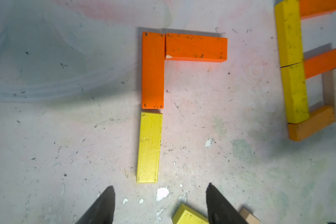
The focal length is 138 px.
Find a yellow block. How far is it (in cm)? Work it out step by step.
Location: (149, 147)
Endpoints: (146, 183), (151, 112)
Span in the image = sqrt((151 - 146)^2 + (183 - 112)^2) = 71 px
Actual span: about 8.8 cm
Distance = focal length * actual span / span in the image = 138 * 8.8 / 71 = 17.1 cm
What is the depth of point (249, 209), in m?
0.24
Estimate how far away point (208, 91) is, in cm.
20.4
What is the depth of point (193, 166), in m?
0.21
